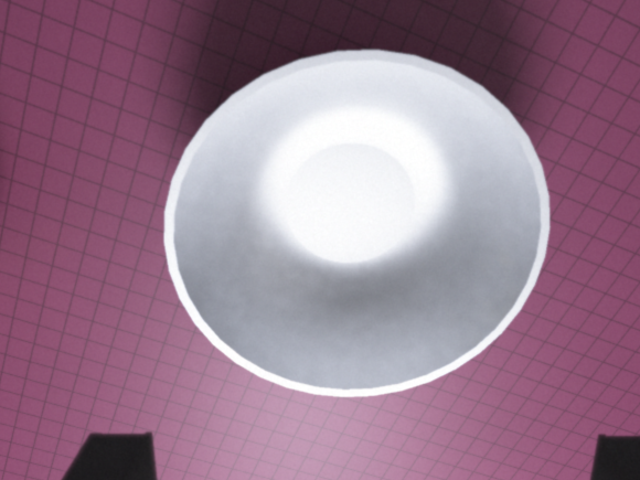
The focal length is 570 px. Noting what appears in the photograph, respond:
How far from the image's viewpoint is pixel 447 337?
23.2 cm

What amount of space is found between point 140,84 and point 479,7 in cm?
12.8

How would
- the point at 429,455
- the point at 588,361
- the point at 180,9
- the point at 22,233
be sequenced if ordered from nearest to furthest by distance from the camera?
1. the point at 180,9
2. the point at 22,233
3. the point at 588,361
4. the point at 429,455

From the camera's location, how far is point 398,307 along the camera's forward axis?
0.25 m

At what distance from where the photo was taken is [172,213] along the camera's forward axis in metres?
0.19

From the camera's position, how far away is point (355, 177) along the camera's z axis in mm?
230

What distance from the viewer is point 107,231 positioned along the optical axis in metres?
0.24

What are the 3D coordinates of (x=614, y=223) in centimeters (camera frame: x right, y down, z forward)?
(12.7, -0.7, 24.7)

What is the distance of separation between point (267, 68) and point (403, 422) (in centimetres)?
18.9

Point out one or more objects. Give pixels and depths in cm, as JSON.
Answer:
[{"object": "bowl", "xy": [356, 223], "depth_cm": 24.0}]

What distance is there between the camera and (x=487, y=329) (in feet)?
0.72

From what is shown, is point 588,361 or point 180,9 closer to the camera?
point 180,9

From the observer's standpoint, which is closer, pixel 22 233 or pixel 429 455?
pixel 22 233

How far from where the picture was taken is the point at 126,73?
21.4cm

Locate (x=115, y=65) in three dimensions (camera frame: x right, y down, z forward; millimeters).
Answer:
(-76, -65, 213)

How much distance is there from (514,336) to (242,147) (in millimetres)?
158

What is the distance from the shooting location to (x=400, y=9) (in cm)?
20.6

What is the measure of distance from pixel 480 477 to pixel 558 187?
17.2 cm
